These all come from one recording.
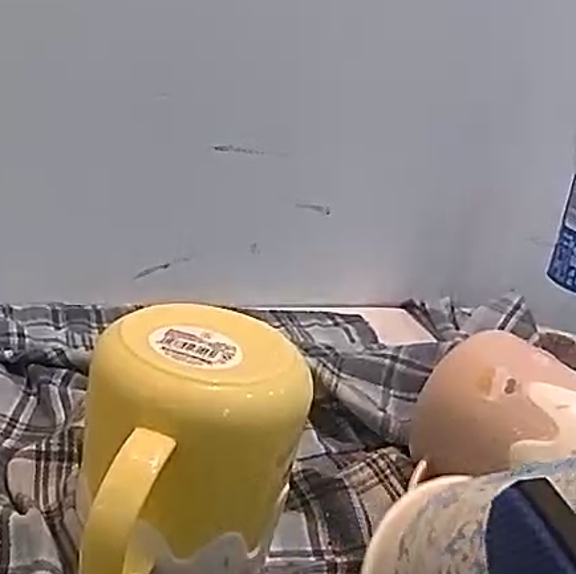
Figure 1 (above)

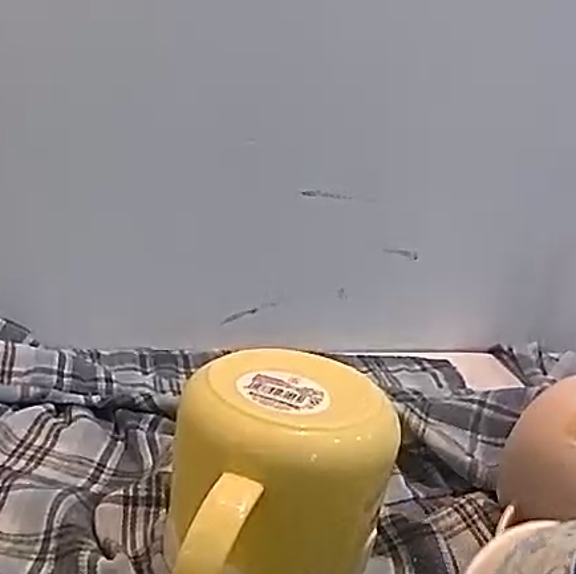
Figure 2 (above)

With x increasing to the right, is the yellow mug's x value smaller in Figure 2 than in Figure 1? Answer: no
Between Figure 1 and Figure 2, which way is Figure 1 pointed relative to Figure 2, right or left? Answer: right
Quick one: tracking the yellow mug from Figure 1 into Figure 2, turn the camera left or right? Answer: right
